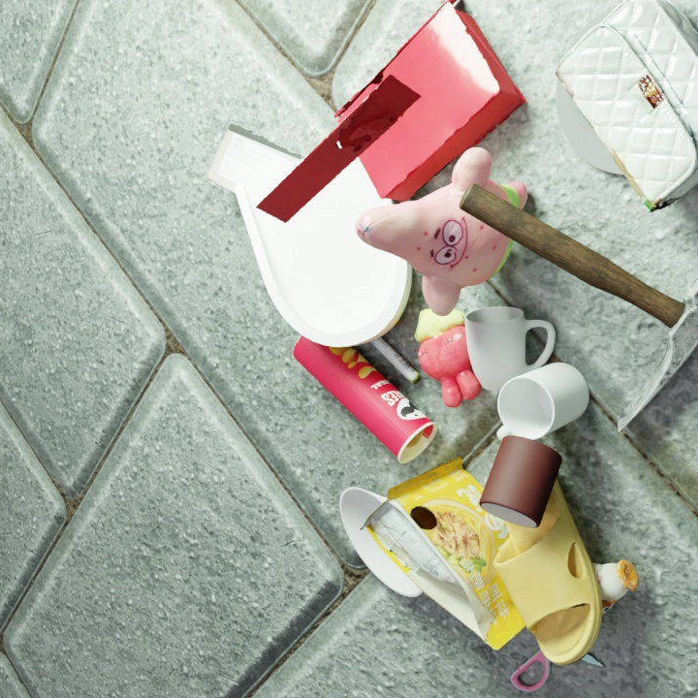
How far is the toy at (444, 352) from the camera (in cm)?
113.4
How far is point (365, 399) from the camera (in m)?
1.175
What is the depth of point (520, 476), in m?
0.992
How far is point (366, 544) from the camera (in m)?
1.207
